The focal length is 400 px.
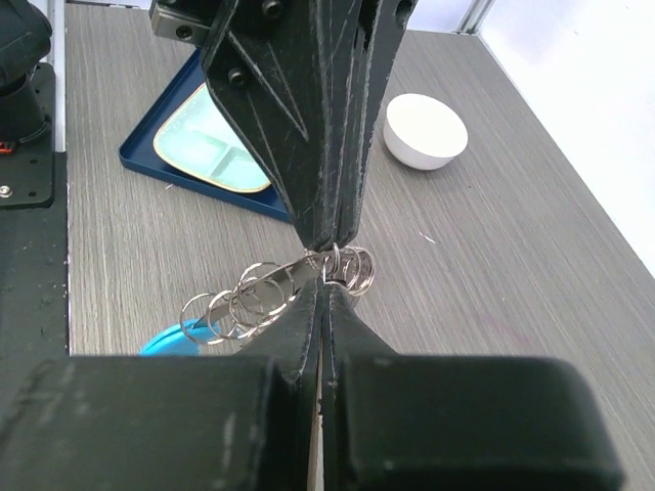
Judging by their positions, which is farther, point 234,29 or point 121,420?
point 234,29

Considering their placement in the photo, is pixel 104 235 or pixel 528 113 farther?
pixel 528 113

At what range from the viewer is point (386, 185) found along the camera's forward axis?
50.3 cm

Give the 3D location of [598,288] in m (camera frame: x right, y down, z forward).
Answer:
(0.345, 0.056, 0.508)

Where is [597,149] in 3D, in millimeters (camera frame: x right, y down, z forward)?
(427, -151, 631)

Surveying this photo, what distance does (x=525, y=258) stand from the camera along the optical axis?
502 millimetres

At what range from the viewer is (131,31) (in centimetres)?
53.0

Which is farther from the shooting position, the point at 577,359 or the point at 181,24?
the point at 577,359

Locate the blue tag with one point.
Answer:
[167,341]

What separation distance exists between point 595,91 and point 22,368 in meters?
0.803

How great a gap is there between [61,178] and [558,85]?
2.443 feet

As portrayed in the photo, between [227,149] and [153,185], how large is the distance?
90 millimetres

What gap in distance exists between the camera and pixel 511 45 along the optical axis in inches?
29.64

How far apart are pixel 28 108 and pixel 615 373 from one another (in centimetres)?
66.9

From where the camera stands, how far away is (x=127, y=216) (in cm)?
39.2

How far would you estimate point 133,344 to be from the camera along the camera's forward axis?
33.3cm

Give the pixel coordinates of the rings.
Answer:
(254,299)

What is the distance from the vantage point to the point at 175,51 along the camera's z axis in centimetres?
53.1

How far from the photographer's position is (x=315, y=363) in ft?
0.252
